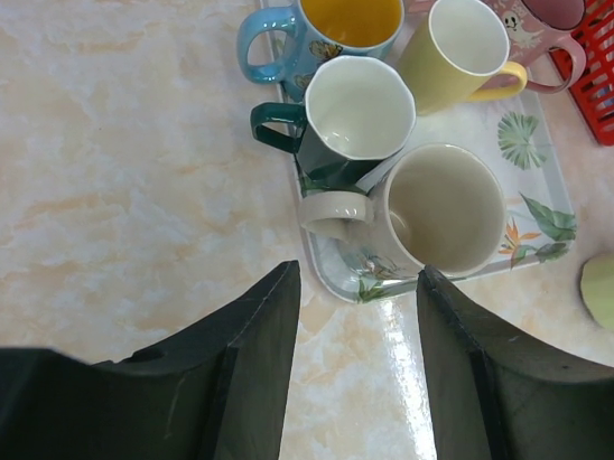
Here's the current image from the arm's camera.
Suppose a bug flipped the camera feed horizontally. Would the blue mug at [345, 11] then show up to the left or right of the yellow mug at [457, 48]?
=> Right.
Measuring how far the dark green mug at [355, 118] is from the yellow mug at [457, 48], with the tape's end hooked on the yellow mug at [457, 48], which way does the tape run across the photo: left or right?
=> Left.
